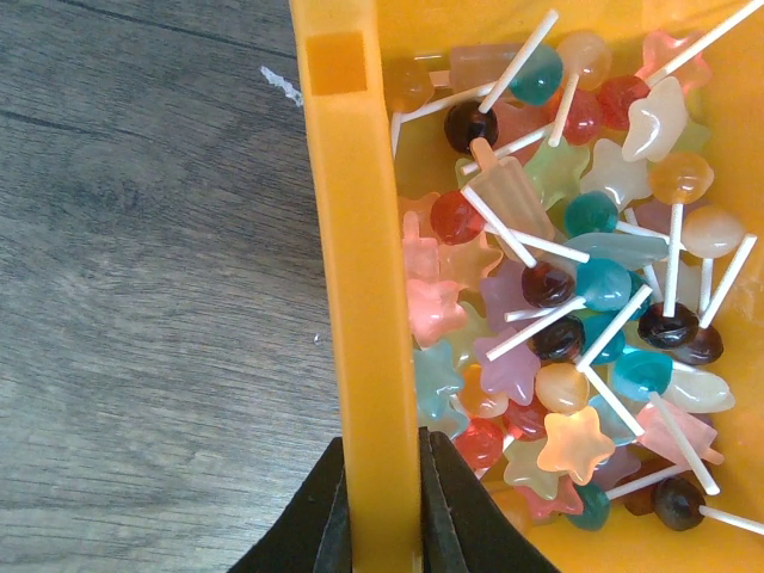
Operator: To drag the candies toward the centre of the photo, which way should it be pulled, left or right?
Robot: Left
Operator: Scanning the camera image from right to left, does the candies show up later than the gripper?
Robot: No
